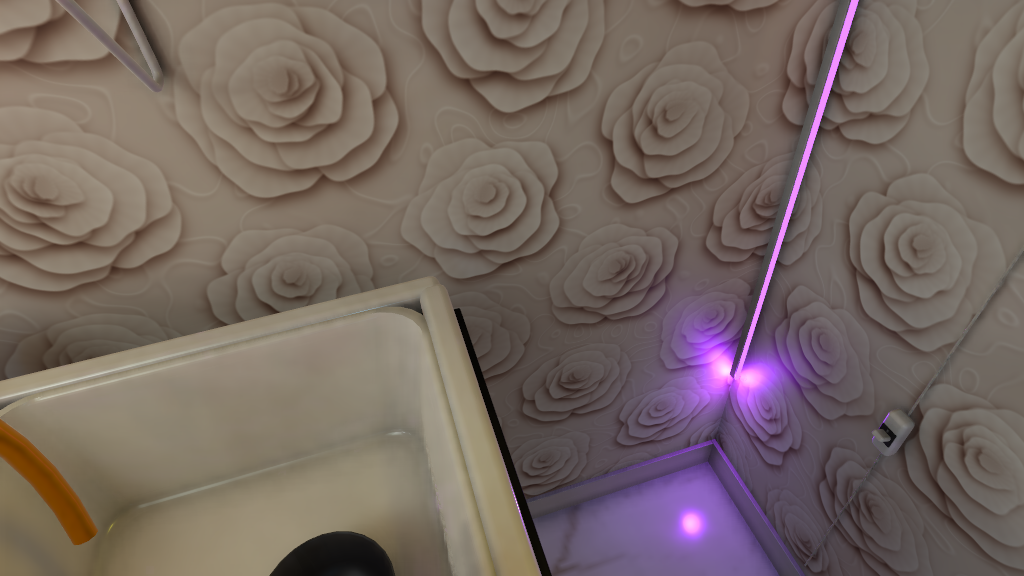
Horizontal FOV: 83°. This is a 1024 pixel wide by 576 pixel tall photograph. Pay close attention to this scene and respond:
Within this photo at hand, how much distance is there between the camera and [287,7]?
49.4 centimetres

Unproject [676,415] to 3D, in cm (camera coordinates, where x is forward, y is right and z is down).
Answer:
(113.4, 32.2, 25.0)

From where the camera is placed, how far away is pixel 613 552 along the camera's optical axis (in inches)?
45.54

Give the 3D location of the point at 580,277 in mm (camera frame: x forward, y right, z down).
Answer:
(809, 96, -15)

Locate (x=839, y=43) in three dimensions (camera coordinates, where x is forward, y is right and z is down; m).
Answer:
(0.666, 0.377, -0.281)

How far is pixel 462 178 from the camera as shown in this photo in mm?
652

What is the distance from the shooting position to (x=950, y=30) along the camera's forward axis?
0.551 m

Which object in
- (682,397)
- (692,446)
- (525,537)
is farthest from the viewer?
(692,446)

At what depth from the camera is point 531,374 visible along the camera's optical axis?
3.008 feet

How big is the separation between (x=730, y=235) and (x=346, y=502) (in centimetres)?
62.4

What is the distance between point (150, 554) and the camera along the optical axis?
57.0 centimetres

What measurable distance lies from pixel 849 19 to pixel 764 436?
70.3cm

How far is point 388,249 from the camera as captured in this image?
684 millimetres

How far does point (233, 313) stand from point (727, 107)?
63.6cm

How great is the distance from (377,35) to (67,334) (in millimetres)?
470

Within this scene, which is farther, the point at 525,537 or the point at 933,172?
the point at 933,172

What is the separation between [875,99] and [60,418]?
898mm

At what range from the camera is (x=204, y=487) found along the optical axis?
2.024ft

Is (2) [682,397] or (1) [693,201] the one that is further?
(2) [682,397]

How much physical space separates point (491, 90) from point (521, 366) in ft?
1.458

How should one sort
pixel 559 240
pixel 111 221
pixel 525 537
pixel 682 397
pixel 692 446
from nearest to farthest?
1. pixel 525 537
2. pixel 111 221
3. pixel 559 240
4. pixel 682 397
5. pixel 692 446

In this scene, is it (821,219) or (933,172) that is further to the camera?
(821,219)

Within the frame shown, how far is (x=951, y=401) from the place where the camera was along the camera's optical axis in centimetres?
65.1
